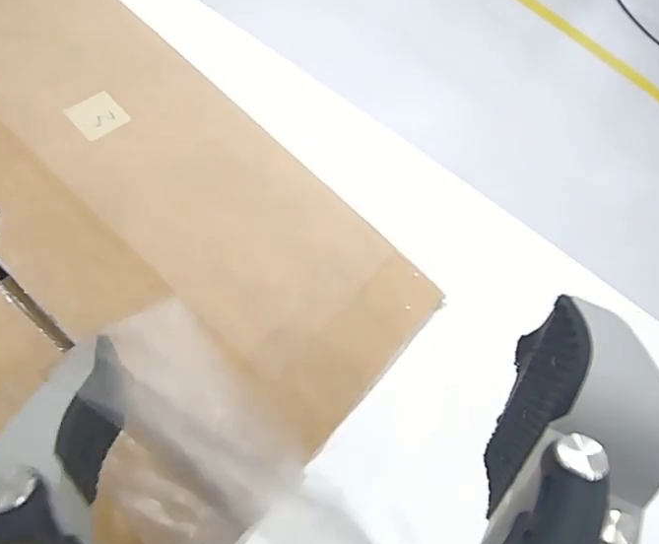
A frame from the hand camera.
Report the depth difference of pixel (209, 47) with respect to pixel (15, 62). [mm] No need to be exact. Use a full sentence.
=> Relative to pixel (15, 62), pixel (209, 47) is further back by 260 millimetres.
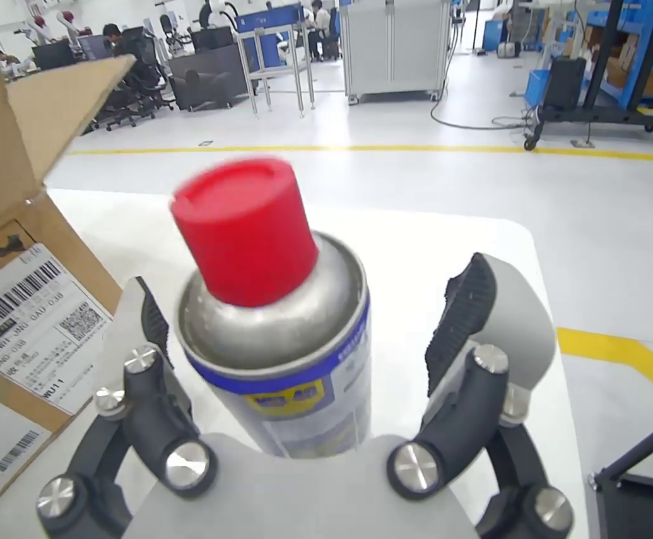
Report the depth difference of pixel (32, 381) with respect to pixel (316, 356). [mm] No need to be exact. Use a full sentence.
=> Relative to pixel (316, 356), pixel (32, 381) is further back by 113 millimetres.
